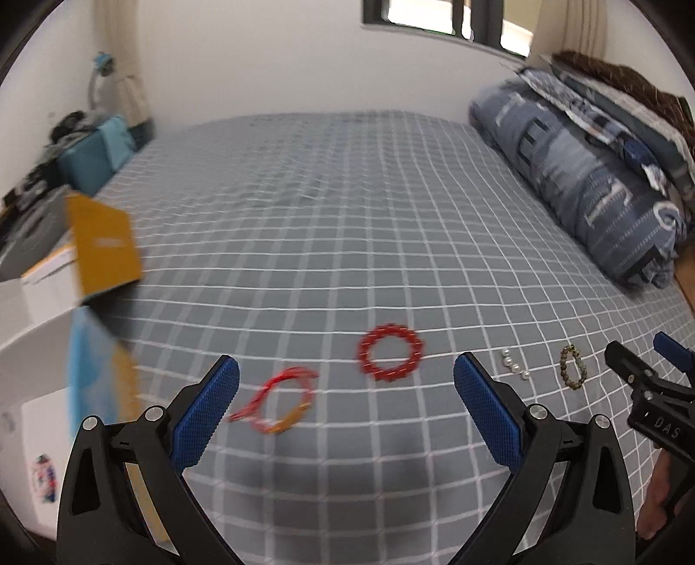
[INFO] the spot at 452,337/the spot at 225,494 farther from lens: the spot at 452,337
[INFO] the spot at 195,317 distance to camera: 32cm
[INFO] further back: the spot at 322,110 or the spot at 182,427: the spot at 322,110
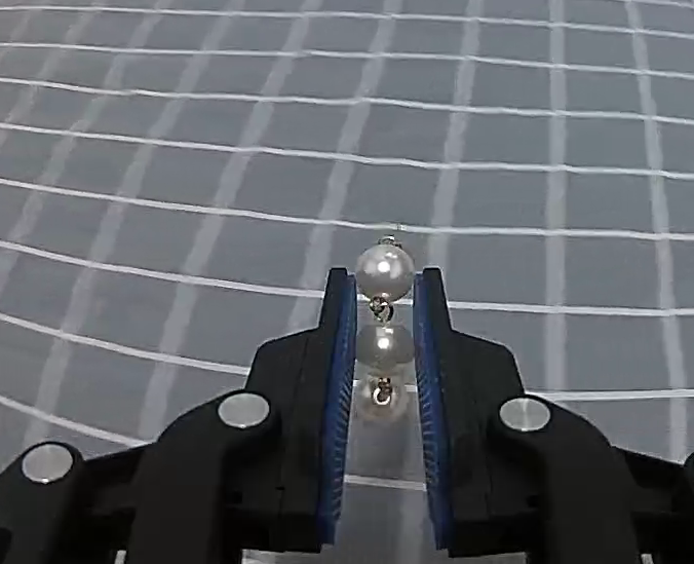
[INFO] the spot at 286,111/the spot at 528,325 farther from lens: the spot at 286,111
[INFO] the spot at 519,407 distance to camera: 8cm
[INFO] further back: the spot at 169,461 or the spot at 659,374: the spot at 659,374
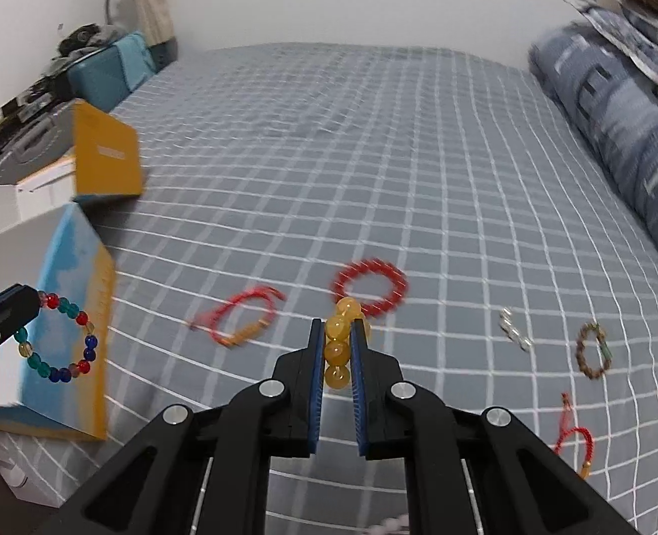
[INFO] the spot at 425,97/the spot at 128,236 farther from lens: the spot at 425,97
[INFO] the spot at 239,87 distance to camera: 77cm
[INFO] further back: the spot at 113,441 or the spot at 267,422: the spot at 113,441
